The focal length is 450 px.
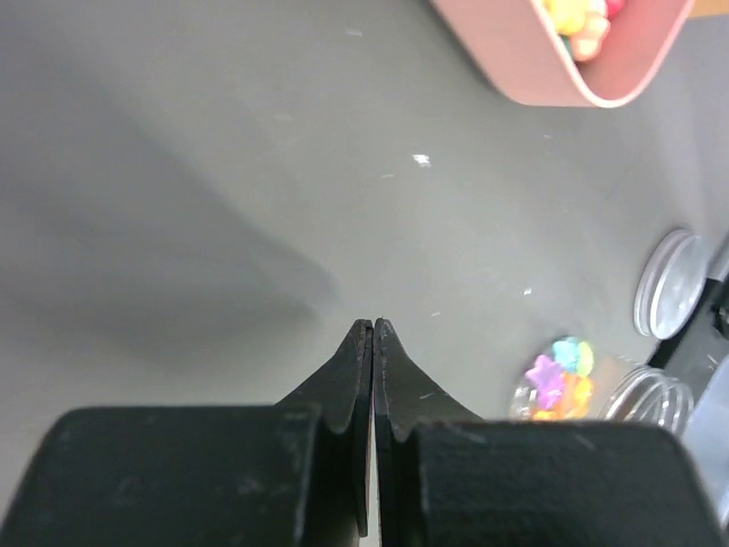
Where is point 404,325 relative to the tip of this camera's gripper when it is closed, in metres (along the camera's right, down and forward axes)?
(0.014, 0.003, 0.045)

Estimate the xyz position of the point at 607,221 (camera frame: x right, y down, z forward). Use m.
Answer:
(0.144, -0.032, 0.267)

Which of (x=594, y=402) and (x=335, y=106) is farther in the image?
(x=594, y=402)

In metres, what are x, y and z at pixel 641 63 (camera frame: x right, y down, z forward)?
(0.106, -0.082, 0.172)

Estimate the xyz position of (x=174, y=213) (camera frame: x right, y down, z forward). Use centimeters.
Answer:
(-5.7, -1.8, 12.8)

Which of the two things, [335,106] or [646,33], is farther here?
[646,33]

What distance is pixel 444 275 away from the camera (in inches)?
7.85

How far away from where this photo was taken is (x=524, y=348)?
0.833 ft

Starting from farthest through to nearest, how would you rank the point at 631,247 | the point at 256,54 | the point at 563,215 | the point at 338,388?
the point at 631,247 > the point at 563,215 > the point at 256,54 > the point at 338,388

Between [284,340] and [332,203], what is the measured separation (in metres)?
0.052

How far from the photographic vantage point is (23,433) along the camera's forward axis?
0.122 m

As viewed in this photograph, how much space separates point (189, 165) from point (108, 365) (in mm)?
63

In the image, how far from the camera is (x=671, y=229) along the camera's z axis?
0.323 meters

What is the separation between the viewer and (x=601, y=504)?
1.16 inches

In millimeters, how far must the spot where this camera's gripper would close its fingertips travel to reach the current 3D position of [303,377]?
40

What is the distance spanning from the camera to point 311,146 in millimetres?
146

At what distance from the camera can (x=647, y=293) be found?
31.5 centimetres

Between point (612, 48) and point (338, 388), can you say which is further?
point (612, 48)

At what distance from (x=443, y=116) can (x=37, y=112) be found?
13.0 cm

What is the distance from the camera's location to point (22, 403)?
119mm

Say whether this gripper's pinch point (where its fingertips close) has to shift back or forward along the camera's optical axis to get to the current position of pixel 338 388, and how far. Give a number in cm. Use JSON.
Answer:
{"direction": "back", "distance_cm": 6.1}

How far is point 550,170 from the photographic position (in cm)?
22.1

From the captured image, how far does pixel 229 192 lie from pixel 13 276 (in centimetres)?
5.9

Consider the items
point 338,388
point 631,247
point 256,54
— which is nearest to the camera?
point 338,388

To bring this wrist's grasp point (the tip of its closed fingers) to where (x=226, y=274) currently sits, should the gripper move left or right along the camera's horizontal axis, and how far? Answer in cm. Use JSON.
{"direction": "left", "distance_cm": 4.7}

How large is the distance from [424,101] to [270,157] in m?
0.065

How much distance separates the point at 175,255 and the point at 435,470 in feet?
0.393
